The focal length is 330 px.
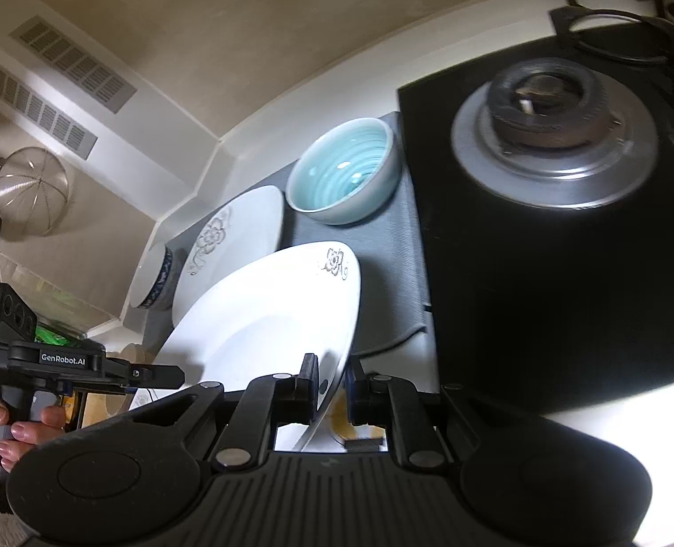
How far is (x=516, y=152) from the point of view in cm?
23.0

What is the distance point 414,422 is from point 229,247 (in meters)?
0.41

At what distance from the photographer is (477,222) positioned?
0.775 ft

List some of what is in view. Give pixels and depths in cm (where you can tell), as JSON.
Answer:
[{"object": "glossy white floral plate", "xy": [270, 323]}, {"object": "cast-iron gas burner", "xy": [548, 111], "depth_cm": 19.8}]

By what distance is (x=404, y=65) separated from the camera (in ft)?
1.37

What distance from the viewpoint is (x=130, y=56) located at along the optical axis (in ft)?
1.35

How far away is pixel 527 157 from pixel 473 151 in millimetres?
55

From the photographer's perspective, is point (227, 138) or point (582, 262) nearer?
point (582, 262)

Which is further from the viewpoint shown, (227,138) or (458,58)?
(227,138)

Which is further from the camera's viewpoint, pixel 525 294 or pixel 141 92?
pixel 141 92

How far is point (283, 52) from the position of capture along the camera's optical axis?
17.17 inches

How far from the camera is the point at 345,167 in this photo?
340 mm

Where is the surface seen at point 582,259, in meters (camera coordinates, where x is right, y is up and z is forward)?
(0.164, 0.011, 0.174)

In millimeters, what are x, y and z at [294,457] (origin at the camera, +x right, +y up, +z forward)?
(-8, -36, 56)

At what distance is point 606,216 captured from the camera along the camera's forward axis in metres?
0.17

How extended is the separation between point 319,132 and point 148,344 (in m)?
0.44

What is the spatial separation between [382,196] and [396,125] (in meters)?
0.12

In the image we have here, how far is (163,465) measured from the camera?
1.88 inches
